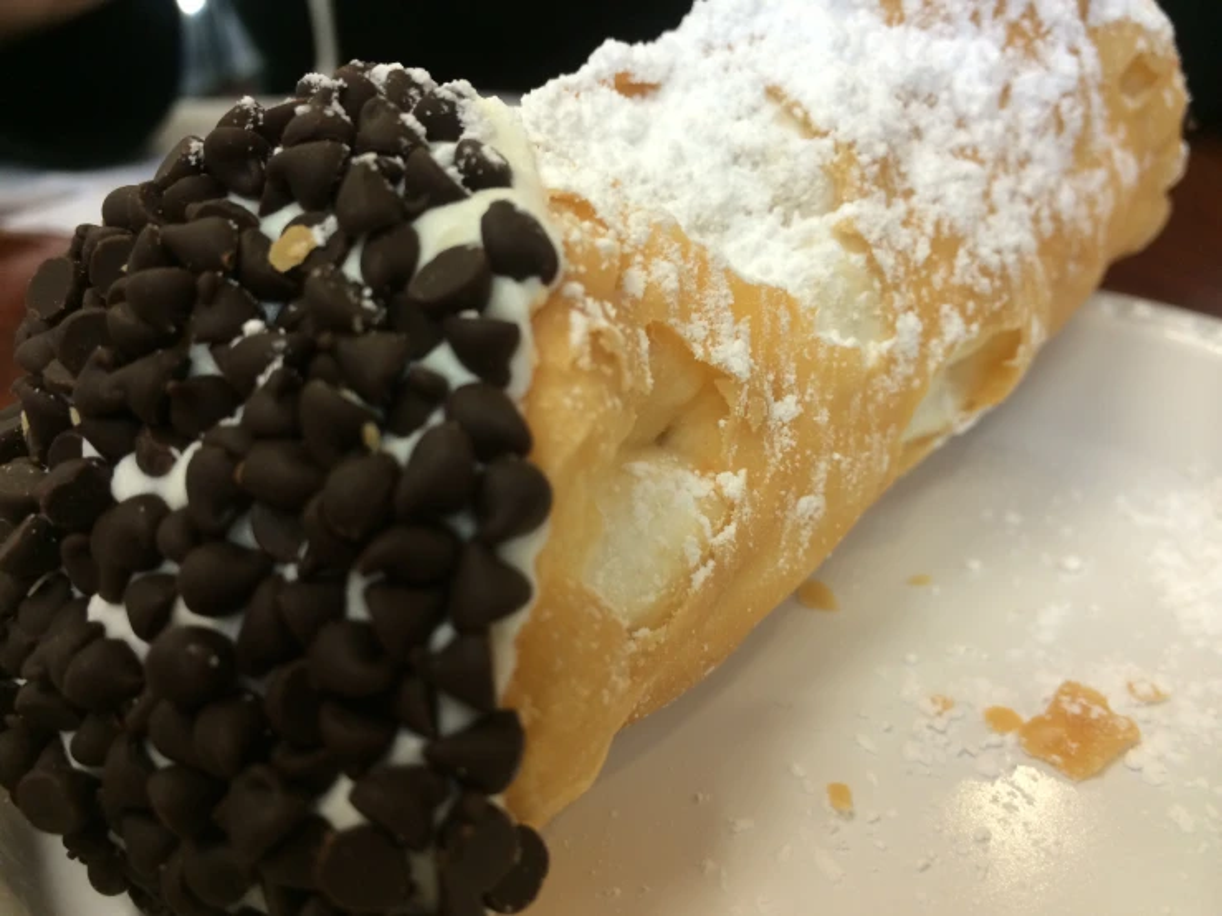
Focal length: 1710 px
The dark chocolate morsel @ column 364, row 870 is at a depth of 4.0 inches.
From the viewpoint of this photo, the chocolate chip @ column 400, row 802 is 3.9 inches away.
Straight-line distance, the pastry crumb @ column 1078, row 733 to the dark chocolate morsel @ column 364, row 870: 2.7 inches.
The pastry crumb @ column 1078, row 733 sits 5.7 inches from the camera.
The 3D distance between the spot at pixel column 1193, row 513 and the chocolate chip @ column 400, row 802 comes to 4.0 inches.
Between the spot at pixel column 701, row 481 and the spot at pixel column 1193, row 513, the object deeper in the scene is the spot at pixel column 1193, row 513.
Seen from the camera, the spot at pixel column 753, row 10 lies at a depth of 6.1 inches.
